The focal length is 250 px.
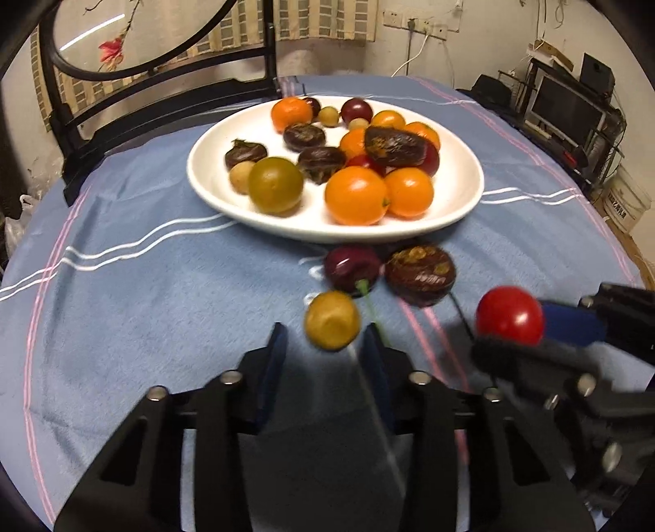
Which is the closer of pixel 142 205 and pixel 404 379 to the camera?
pixel 404 379

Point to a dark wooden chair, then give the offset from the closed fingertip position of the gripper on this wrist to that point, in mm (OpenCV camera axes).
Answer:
(163, 103), offset (-229, -270, 114)

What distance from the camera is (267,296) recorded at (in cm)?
13.7

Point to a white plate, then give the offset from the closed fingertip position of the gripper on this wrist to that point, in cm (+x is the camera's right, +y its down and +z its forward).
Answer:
(213, 175), offset (-8.8, -10.9, 4.7)

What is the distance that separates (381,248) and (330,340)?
2.56 inches

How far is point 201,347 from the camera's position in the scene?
0.119 m

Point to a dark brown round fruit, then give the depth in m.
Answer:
(421, 273), 0.124 m

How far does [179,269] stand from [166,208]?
0.258 feet

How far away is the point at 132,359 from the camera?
109 millimetres

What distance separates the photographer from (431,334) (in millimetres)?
126

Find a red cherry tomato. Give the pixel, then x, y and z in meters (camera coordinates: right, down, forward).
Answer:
(510,315), at (0.070, 0.017, 0.074)

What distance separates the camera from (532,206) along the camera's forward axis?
0.199m

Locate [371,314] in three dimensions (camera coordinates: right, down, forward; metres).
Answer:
(0.025, 0.024, 0.132)

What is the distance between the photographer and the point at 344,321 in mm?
110

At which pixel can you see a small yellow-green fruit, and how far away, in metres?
(333,321), 0.109 metres

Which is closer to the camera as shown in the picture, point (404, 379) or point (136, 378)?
point (404, 379)

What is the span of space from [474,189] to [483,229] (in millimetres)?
37

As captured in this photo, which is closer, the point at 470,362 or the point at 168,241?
the point at 470,362

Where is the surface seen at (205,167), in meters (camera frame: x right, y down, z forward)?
(-0.096, -0.082, 0.176)

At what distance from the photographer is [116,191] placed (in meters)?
0.204

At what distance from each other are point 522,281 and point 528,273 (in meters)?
0.015

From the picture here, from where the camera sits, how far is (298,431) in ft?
0.316

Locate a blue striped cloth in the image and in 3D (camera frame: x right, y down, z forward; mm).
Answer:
(144, 286), at (-121, 12, 138)
